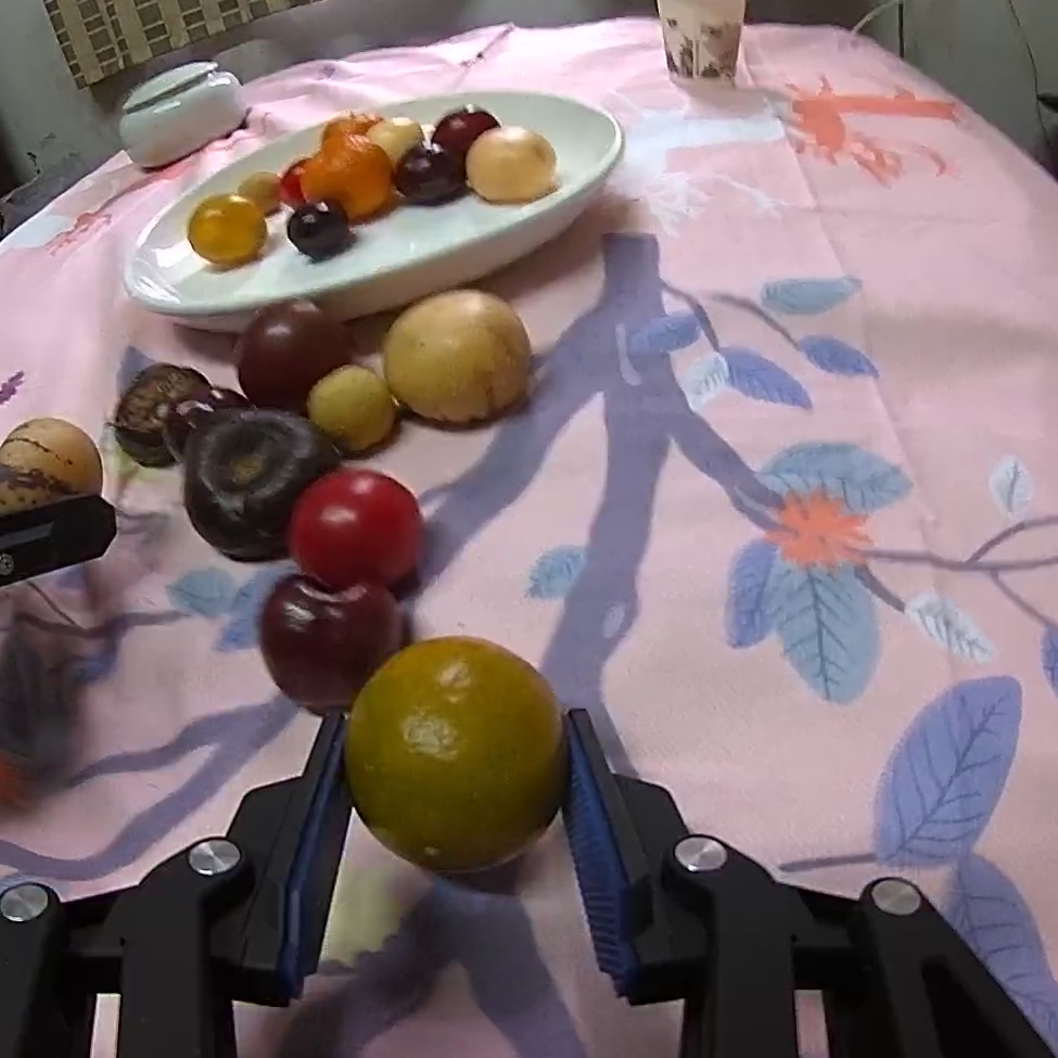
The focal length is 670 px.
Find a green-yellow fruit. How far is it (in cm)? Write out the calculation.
Pixel: (351, 403)
Edges: (323, 377), (384, 438)
Size in pixels = √((384 − 323)² + (438 − 377)²) = 86 px
True size ≈ 2.7 cm
Distance = focal length × true size / size in pixels = 670 × 2.7 / 86 = 21.0 cm
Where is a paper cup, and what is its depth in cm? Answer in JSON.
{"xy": [700, 16], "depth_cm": 33.1}
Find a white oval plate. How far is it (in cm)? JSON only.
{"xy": [454, 246], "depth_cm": 20.8}
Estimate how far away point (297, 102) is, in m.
0.547
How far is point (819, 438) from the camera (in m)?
0.166
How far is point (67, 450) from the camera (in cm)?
15.9
